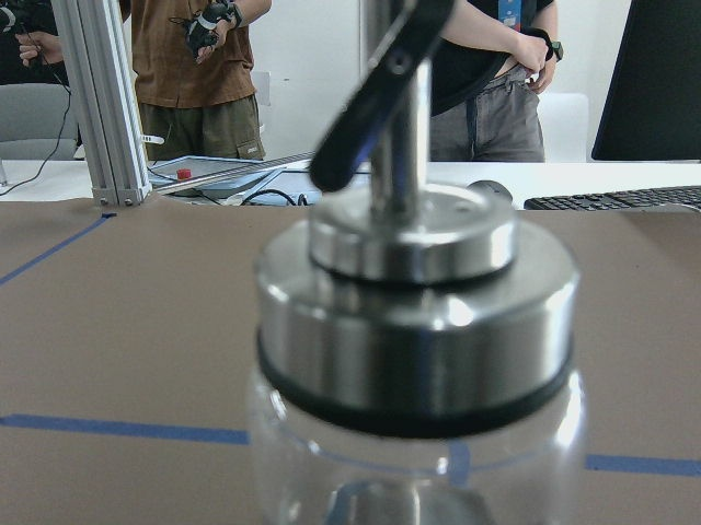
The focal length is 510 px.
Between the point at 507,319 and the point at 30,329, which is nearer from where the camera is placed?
the point at 507,319

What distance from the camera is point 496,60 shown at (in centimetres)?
116.9

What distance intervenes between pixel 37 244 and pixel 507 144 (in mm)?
1085

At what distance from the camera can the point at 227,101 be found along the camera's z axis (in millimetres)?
1585

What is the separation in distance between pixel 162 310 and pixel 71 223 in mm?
274

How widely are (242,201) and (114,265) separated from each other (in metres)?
0.48

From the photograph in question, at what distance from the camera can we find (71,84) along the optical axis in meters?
0.58

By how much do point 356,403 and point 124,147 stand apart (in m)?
0.62

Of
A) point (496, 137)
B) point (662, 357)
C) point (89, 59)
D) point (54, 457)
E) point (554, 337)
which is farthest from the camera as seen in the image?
point (496, 137)

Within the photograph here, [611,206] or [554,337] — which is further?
[611,206]

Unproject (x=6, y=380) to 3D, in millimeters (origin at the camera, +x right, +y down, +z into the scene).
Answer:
(-222, 77, 323)

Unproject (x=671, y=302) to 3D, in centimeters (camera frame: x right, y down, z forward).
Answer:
(25.3, 3.3, 40.0)

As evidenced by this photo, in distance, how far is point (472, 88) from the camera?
1.20m

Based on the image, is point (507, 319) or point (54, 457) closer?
point (507, 319)

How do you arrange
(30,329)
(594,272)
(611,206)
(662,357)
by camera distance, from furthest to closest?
1. (611,206)
2. (594,272)
3. (30,329)
4. (662,357)

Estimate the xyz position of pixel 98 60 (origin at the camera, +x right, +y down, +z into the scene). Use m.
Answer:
(-0.285, -0.225, 0.568)

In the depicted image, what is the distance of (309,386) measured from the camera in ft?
0.24

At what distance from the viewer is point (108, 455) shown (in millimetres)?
263

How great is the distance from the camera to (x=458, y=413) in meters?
0.07

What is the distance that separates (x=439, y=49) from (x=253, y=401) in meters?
1.08

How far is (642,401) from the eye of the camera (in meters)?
0.29

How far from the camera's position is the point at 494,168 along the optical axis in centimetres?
118.0
